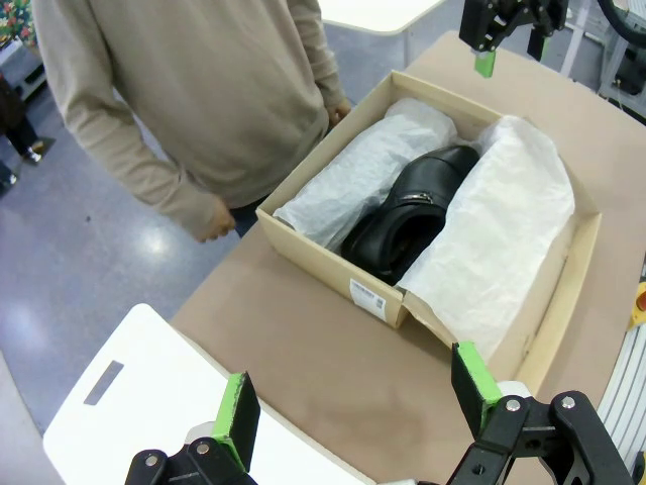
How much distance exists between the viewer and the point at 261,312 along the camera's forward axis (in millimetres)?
518

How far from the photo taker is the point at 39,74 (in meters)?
2.828

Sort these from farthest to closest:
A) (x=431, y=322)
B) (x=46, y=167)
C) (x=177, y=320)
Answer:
1. (x=46, y=167)
2. (x=177, y=320)
3. (x=431, y=322)

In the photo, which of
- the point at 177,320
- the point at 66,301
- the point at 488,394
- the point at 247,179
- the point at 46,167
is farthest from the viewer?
the point at 46,167

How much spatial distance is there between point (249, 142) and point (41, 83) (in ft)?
13.314

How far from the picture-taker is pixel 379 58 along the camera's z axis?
2080 mm

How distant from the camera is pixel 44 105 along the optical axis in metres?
2.763

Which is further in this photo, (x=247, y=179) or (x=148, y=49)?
(x=247, y=179)

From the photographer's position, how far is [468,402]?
0.337ft

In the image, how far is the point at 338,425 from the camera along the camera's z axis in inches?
17.14

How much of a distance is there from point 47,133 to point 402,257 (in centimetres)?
339.0

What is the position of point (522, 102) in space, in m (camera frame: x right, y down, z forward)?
(0.415, -0.303, 0.644)

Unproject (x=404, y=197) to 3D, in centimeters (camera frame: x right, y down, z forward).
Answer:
(10.4, -6.5, 45.8)

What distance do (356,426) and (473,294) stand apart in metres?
0.222

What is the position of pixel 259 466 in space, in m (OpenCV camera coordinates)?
(-0.083, 0.285, 0.416)

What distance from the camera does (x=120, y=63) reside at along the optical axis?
0.429 meters

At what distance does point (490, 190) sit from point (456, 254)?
10.5 cm

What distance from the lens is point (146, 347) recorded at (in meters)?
0.409

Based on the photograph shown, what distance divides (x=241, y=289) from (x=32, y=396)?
6.333 ft

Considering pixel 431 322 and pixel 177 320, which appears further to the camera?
pixel 177 320

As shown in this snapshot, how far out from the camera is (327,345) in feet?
1.594

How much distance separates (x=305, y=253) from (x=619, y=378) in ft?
1.990

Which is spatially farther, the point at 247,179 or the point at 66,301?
the point at 66,301
